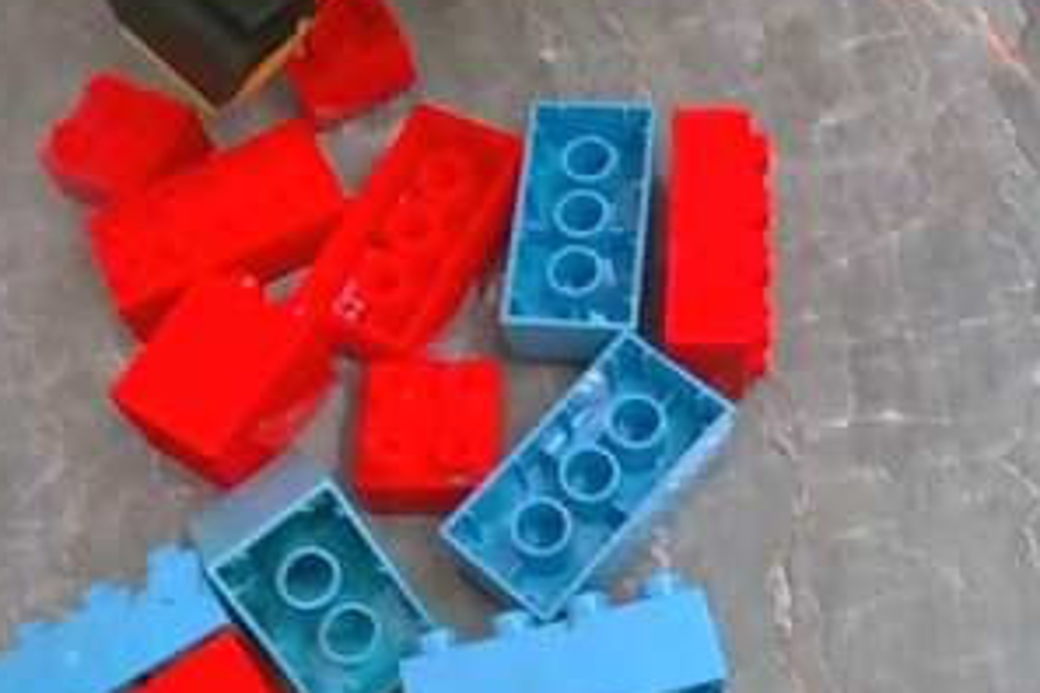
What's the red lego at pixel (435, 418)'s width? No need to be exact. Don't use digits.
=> three centimetres
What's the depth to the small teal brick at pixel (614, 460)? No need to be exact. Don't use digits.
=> thirty centimetres
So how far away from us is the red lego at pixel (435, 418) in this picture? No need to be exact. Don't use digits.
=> thirty-two centimetres
